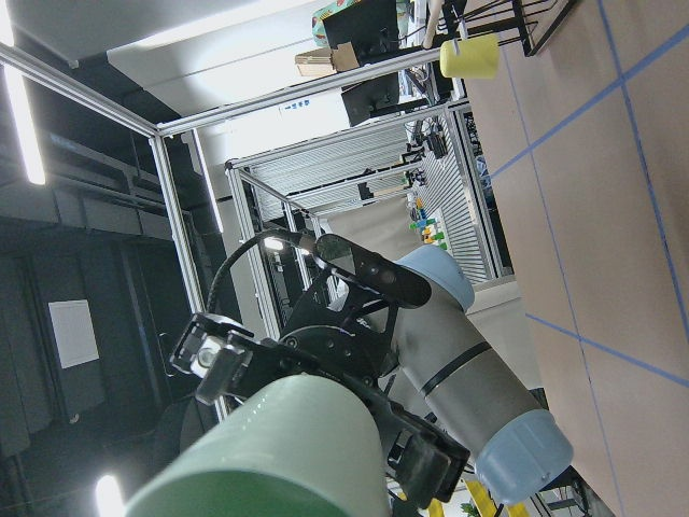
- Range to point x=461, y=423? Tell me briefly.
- Approximately 39.1 cm.
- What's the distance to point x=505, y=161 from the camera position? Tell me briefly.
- Roughly 121.1 cm.
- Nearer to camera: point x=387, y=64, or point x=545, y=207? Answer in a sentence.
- It looks like point x=545, y=207 is nearer.
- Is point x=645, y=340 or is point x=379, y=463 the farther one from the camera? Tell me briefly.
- Looks like point x=645, y=340.
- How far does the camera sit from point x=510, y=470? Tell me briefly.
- 36.8 cm.
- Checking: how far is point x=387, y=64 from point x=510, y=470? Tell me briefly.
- Somewhere around 116.4 cm.
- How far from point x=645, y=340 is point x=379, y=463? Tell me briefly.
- Roughly 73.8 cm in a straight line.
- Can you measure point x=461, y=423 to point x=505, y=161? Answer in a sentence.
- I'd say 94.6 cm.
